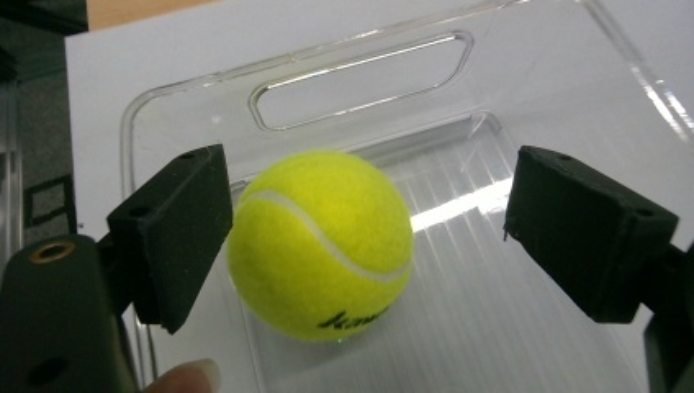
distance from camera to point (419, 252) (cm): 16.6
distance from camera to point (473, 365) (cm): 14.8
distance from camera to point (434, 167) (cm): 18.1
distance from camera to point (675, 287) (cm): 6.3
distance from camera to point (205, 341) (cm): 15.4
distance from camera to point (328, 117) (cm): 19.1
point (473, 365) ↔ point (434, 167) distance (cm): 9.2
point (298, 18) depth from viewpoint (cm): 21.7
